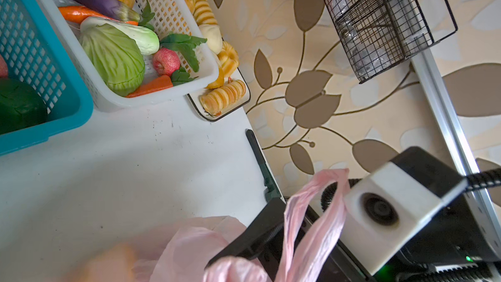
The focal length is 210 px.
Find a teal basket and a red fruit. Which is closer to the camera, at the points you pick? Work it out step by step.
Teal basket: pixel (25, 21), depth ~ 24.3 cm
Red fruit: pixel (166, 60), depth ~ 42.4 cm
Comparison: 24.3 < 42.4
Answer: teal basket
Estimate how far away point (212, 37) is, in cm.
52.8
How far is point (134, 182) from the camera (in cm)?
36.8
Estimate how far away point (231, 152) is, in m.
0.567
